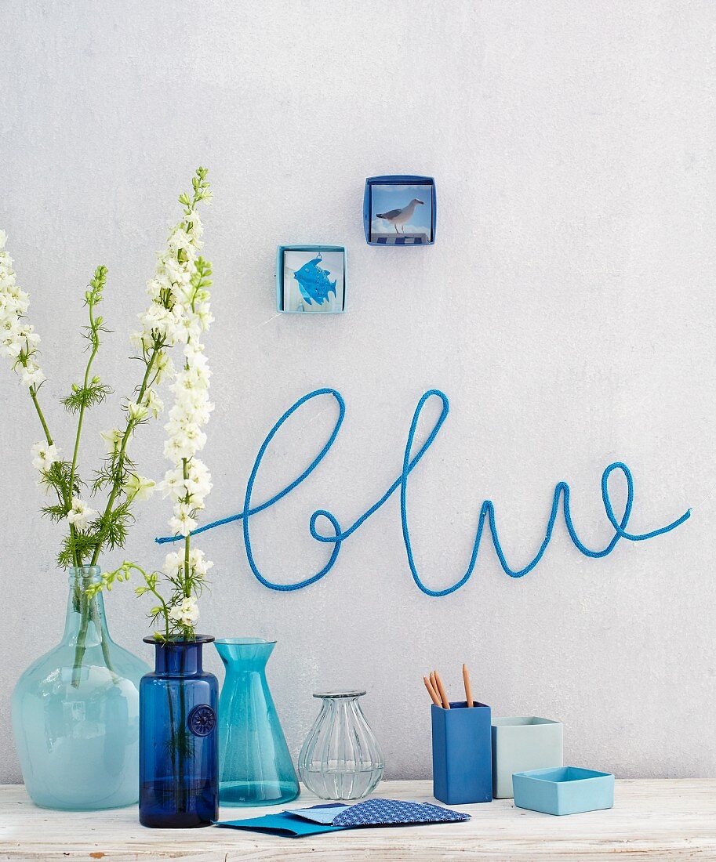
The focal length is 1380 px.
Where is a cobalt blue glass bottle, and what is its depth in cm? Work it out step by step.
Location: (179, 739)
Edges: (179, 640), (179, 828)
Span in pixels = 828 - 640 = 188 px
Actual span ≈ 18.6 cm
Depth = focal length × actual span / span in pixels = 1380 × 18.6 / 188 = 136.5 cm
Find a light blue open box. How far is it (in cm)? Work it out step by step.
Location: (563, 790)
Edges: (514, 790), (613, 791)
Span in pixels = √((613 - 514)² + (791 - 790)²) = 99 px
Actual span ≈ 10.2 cm
Depth = focal length × actual span / span in pixels = 1380 × 10.2 / 99 = 142.2 cm
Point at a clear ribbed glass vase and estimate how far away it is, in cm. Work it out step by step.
Location: (341, 750)
Edges: (339, 691), (342, 798)
Span in pixels = √((342 - 339)² + (798 - 691)²) = 107 px
Actual span ≈ 11.4 cm
Depth = focal length × actual span / span in pixels = 1380 × 11.4 / 107 = 147.0 cm
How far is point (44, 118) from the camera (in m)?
1.629
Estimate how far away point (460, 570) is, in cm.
161.2
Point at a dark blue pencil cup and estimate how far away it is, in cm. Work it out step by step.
Location: (462, 753)
Edges: (460, 701), (463, 802)
Span in pixels = √((463 - 460)² + (802 - 701)²) = 101 px
Actual span ≈ 10.6 cm
Depth = focal length × actual span / span in pixels = 1380 × 10.6 / 101 = 144.8 cm
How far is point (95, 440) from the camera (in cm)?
160.4
